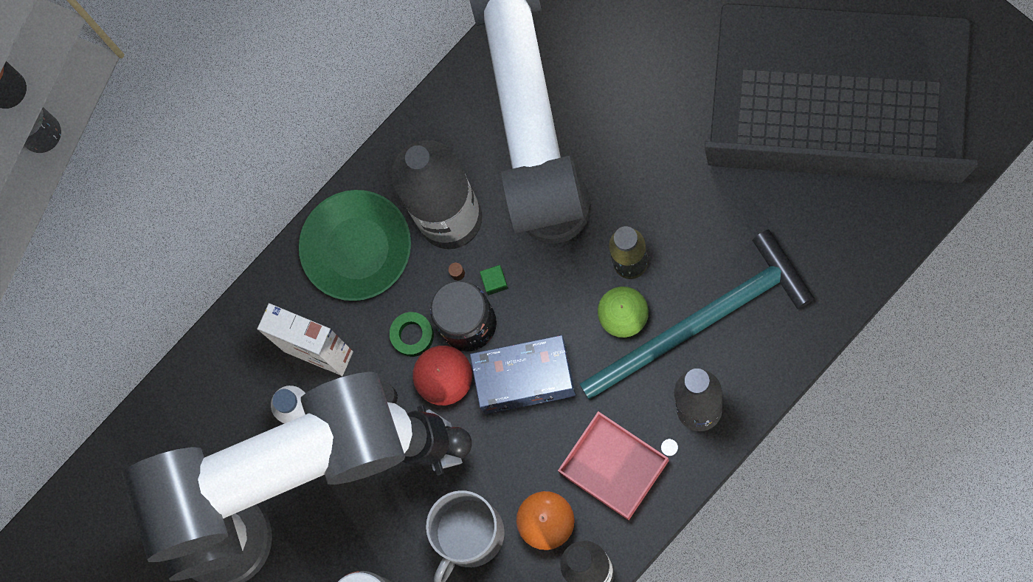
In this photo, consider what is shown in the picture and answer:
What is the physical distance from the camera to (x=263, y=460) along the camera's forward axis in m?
2.448

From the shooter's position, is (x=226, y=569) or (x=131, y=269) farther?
(x=131, y=269)

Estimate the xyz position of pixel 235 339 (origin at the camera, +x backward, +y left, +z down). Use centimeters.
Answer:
(-285.6, 38.2, 6.6)

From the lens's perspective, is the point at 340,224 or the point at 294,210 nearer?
the point at 340,224

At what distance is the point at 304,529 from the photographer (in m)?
2.793

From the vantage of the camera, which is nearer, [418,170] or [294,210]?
[418,170]

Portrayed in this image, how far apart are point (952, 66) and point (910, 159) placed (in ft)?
0.927

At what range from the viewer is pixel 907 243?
9.158ft

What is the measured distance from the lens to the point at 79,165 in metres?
3.760

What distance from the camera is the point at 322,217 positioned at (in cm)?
286.2

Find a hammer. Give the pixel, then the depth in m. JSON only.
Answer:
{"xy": [709, 314], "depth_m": 2.773}

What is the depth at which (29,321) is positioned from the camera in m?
3.710

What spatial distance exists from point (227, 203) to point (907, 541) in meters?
1.313

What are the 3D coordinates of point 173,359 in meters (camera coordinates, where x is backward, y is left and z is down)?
(-2.859, 0.467, 0.093)

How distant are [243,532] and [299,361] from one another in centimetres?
24.9

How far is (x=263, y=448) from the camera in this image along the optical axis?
2.454m

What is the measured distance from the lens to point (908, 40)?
2835 mm

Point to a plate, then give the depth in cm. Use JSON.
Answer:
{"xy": [354, 245], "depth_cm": 286.2}

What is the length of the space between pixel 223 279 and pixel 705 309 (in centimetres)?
119.2
